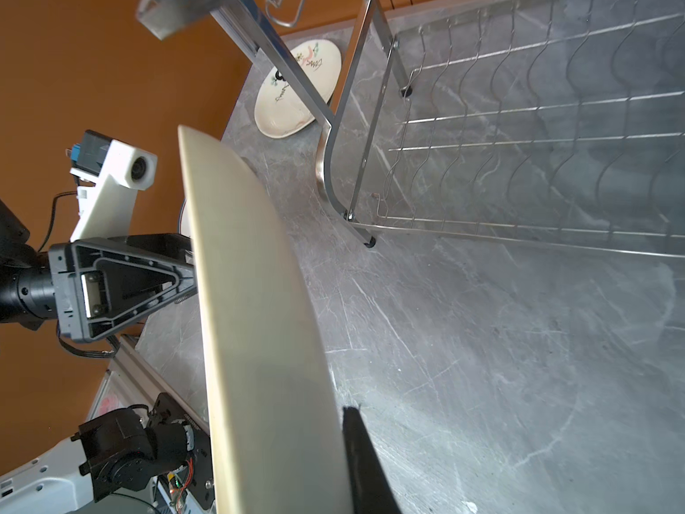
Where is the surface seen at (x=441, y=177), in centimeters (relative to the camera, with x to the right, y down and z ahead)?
(12.7, -9.8, 39.9)

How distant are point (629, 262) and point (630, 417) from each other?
0.410 feet

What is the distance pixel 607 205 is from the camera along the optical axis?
313mm

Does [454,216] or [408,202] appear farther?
[408,202]

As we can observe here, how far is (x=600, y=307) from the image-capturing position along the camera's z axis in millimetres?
295

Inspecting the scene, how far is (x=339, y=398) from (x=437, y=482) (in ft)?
0.427

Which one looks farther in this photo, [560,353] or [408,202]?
[408,202]

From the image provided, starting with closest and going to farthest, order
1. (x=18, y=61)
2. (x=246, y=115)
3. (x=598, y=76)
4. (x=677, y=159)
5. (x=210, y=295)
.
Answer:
(x=210, y=295), (x=677, y=159), (x=598, y=76), (x=18, y=61), (x=246, y=115)

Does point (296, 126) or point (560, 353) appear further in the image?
point (296, 126)

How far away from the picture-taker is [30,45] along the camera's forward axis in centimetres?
44.1

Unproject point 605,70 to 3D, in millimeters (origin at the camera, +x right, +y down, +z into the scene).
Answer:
(286, -191, 346)

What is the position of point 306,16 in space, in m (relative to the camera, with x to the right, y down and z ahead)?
(-0.080, -0.486, 0.633)

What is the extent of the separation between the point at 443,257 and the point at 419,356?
11.4 cm

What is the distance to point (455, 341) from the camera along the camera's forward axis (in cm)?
34.1

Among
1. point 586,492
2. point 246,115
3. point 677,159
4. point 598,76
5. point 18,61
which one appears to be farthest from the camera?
point 246,115

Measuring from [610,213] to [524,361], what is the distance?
0.521 feet

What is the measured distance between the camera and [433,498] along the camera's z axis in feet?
1.023

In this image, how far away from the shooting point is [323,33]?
60.4 cm

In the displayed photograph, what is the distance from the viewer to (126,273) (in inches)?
8.28

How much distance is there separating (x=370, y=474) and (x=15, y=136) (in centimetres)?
70.3

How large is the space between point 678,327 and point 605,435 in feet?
0.339

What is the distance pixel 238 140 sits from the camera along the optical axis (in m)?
0.634

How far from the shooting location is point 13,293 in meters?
0.221
